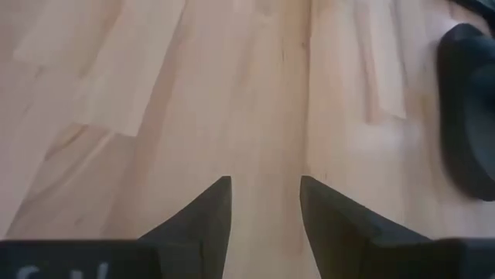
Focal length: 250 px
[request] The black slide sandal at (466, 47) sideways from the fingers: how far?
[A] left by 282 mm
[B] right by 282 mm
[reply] B
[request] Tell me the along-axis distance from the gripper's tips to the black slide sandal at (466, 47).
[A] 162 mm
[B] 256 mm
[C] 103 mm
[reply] B
